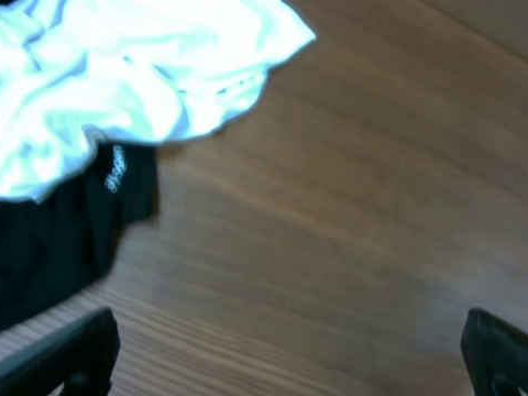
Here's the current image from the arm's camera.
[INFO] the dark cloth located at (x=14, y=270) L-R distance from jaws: 225 millimetres to the left
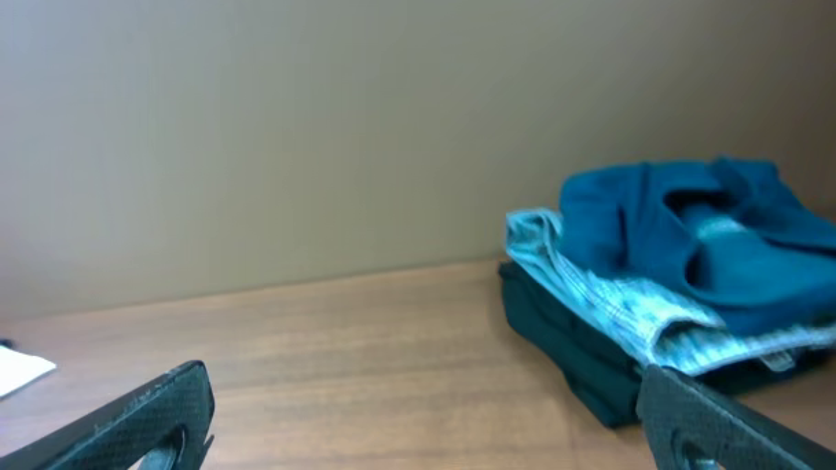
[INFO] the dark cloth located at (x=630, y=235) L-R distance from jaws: 184 millimetres to the right
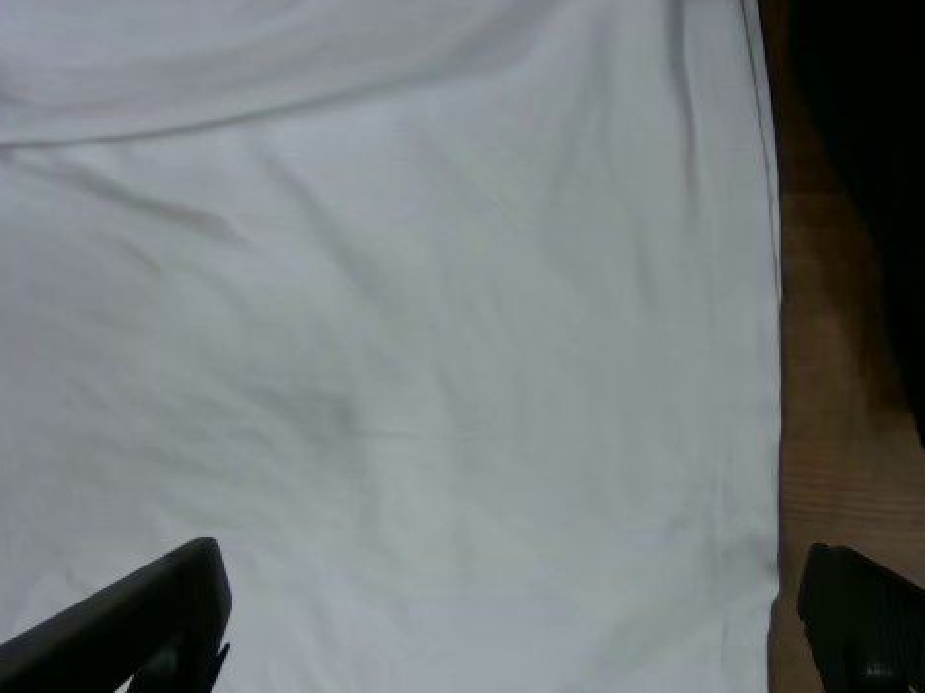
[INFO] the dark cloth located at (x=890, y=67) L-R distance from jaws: 123 millimetres to the right
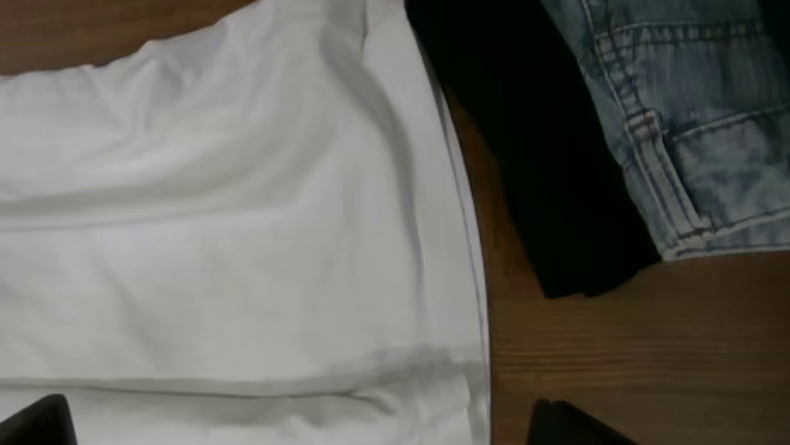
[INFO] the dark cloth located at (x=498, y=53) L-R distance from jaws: 85 millimetres to the right
